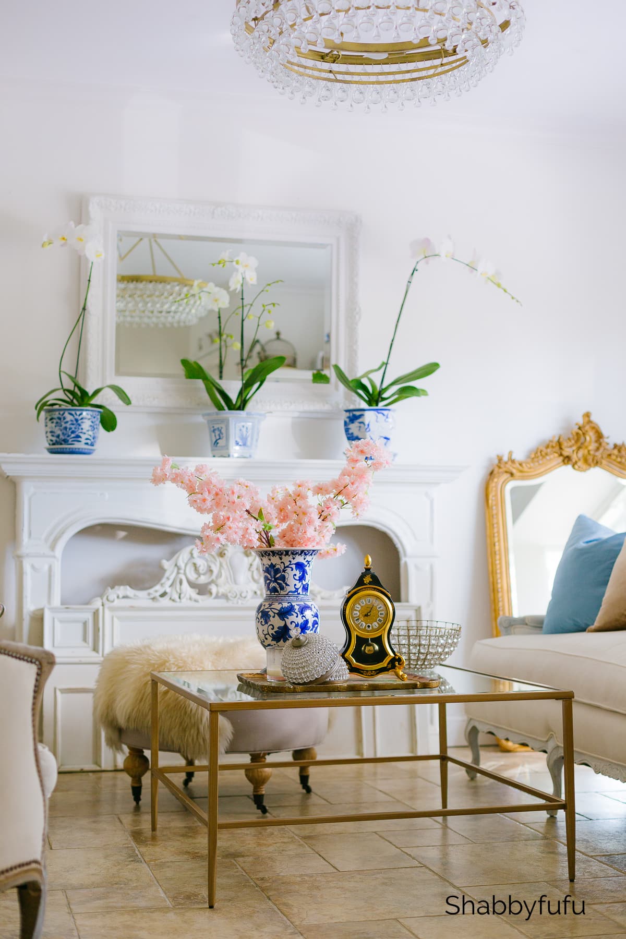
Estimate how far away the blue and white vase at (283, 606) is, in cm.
238.3
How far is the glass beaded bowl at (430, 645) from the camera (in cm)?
243.2
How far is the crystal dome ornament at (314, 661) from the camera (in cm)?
218.6
